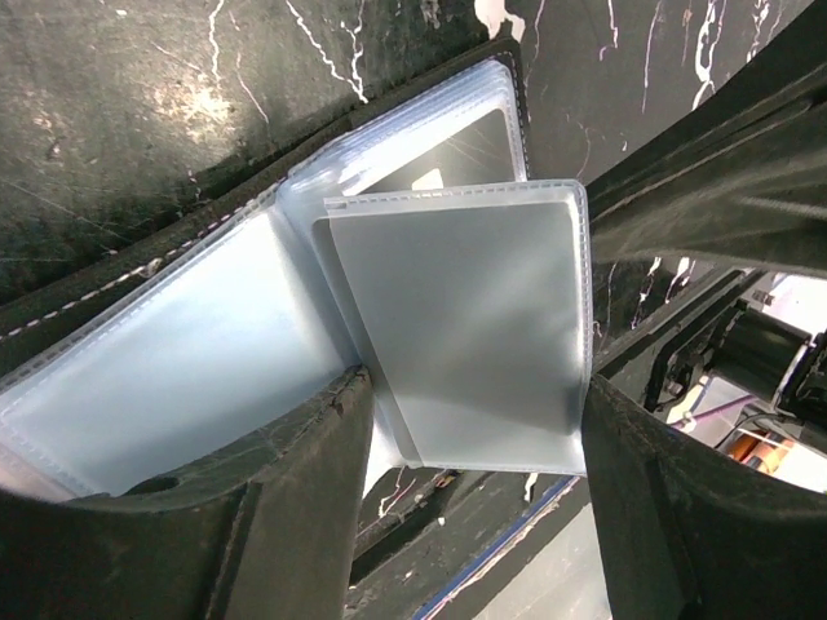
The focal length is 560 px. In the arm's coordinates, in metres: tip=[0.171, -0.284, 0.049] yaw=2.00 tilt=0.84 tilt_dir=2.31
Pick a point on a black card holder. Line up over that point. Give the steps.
Black card holder: pixel (167, 349)
Where the gripper would land: (476, 381)
Error right in the picture ≈ -0.060 m
Error up in the picture ≈ 0.034 m
Picture right, in the arm's axes = (cos(yaw), sin(yaw)) = (cos(2.00), sin(2.00)) = (-0.416, 0.909)
Picture up, in the arm's axes = (-sin(yaw), cos(yaw)) = (-0.909, -0.416)
Move = error right × picture right + error up × picture up = -0.060 × (-0.416, 0.909) + 0.034 × (-0.909, -0.416) = (-0.006, -0.069) m
Goal = tip + move = (0.171, -0.284) + (-0.006, -0.069) = (0.165, -0.353) m
Length of the move = √((-0.006)² + (-0.069)²) = 0.069 m
Lined up before the move (within 0.02 m)? 0.069 ≥ 0.02, so no
